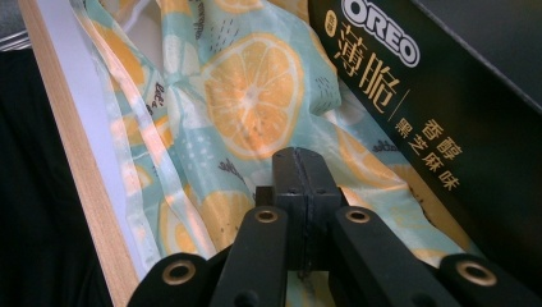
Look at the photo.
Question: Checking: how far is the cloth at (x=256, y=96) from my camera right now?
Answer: 10.8 cm

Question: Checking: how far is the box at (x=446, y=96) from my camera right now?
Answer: 8.4 cm

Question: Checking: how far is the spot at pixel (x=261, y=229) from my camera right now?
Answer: 6.5 cm

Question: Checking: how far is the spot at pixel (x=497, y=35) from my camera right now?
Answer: 7.3 cm

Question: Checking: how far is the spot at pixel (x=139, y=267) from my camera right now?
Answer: 10.6 cm

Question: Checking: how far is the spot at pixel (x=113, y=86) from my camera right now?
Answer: 12.8 cm

